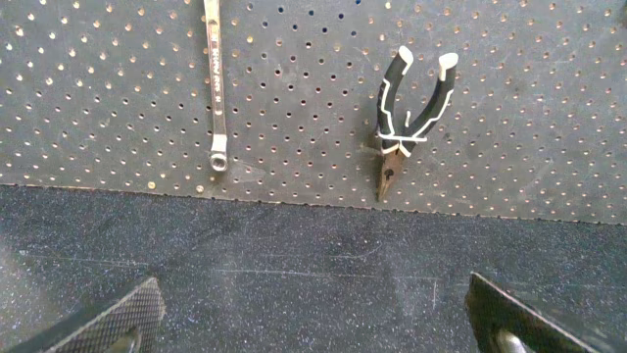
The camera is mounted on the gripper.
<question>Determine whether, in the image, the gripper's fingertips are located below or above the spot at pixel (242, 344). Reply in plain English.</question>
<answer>The gripper's fingertips appear above the spot at pixel (242, 344) in the image.</answer>
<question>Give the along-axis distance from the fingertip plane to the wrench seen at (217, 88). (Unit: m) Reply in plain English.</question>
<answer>Ignoring sideways offset, the wrench seen at (217, 88) is ahead of the fingertips along the gripper's axis by 0.219m.</answer>
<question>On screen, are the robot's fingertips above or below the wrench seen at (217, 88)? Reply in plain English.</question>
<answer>The robot's fingertips appear below the wrench seen at (217, 88) in the frame.</answer>
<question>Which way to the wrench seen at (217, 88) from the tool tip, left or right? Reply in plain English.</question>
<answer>For alignment with the wrench seen at (217, 88), the direction of travel is left.</answer>
